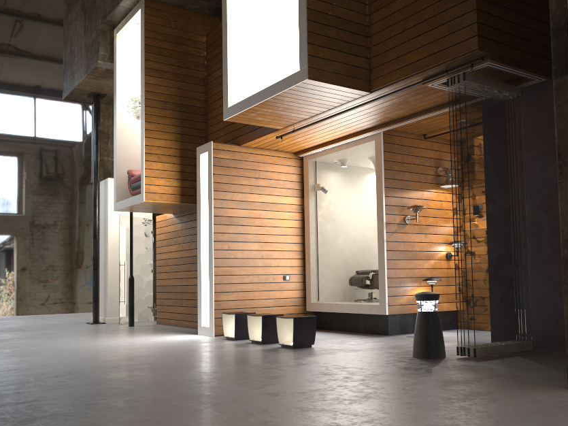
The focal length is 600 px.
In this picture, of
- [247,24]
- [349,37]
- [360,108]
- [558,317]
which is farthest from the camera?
[247,24]

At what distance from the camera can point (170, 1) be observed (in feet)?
35.4

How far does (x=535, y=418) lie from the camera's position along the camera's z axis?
343cm

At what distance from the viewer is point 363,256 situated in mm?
10930

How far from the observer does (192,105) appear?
1089cm

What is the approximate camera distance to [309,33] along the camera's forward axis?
269 inches

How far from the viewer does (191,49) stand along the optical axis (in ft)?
36.1

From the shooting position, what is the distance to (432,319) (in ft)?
20.5

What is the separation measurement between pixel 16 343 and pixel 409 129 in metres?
6.65

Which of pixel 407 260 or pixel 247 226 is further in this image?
pixel 247 226

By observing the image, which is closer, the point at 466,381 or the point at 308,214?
the point at 466,381

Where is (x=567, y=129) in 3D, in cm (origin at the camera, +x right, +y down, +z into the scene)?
(211, -62, 443)

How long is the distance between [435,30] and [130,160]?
701 centimetres

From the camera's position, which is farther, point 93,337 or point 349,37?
point 93,337

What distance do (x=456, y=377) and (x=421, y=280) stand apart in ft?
13.7

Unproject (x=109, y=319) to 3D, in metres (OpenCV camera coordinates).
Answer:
(-3.80, 2.33, 13.23)

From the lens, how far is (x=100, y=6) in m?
11.9

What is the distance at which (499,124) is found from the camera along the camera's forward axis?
6.58m

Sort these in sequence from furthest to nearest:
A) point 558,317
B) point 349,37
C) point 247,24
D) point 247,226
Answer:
point 247,226
point 247,24
point 349,37
point 558,317

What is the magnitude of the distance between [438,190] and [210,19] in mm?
5268

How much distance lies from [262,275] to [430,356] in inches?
167

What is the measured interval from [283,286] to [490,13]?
5.59 metres

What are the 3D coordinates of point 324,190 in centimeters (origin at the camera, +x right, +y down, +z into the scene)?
(70, -38, 1032)
